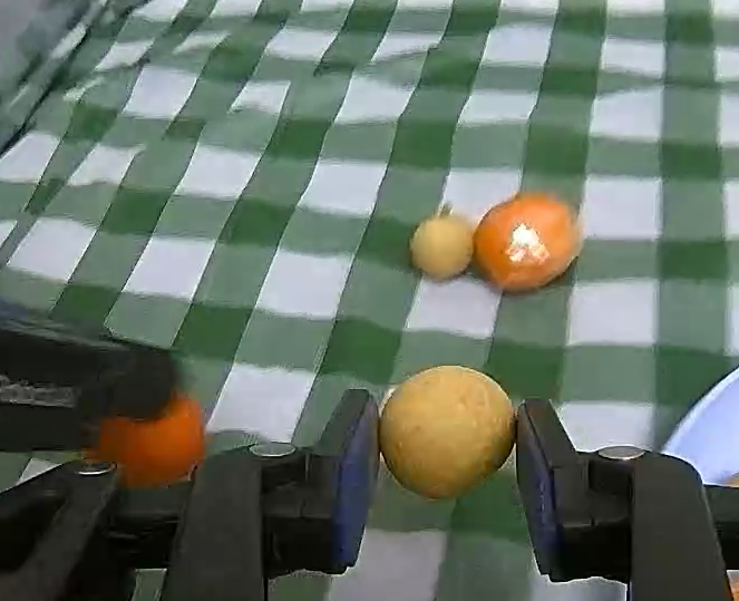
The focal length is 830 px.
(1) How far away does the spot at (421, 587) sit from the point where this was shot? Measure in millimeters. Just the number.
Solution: 239
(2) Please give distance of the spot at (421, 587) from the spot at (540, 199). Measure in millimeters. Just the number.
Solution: 157
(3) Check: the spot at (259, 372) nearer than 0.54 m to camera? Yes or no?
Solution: yes
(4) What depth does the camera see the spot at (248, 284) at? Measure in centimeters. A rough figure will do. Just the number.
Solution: 34
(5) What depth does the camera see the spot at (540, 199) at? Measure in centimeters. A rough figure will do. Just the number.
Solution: 32
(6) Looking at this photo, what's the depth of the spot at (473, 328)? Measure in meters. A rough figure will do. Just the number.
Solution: 0.31
